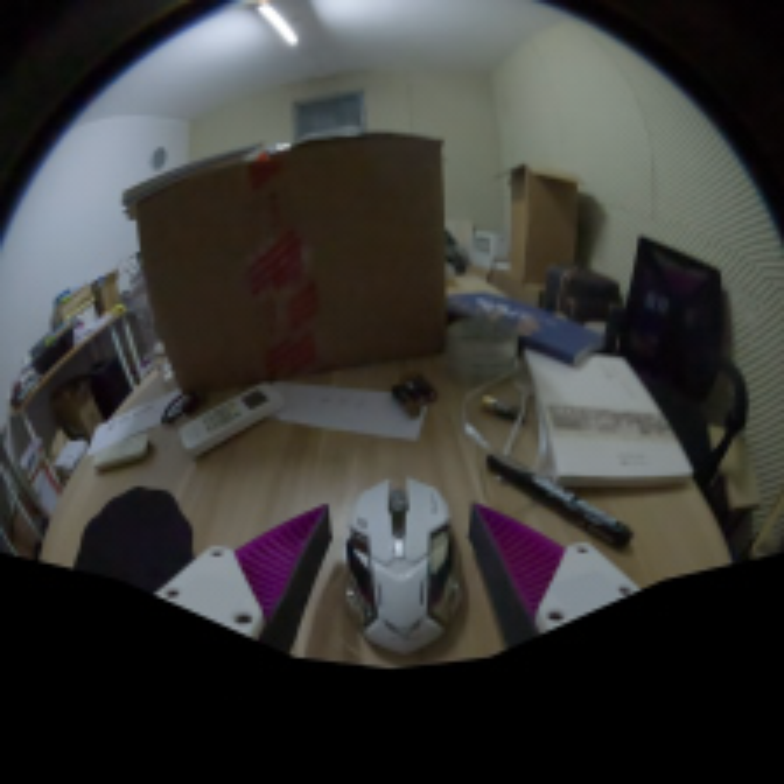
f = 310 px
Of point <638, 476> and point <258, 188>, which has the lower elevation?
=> It's point <638, 476>.
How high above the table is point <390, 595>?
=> It's 3.9 cm up.
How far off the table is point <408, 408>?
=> It's 0.0 cm up.
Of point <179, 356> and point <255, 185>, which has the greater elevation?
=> Point <255, 185> is higher.
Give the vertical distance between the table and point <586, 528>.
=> It's 0.0 cm up.
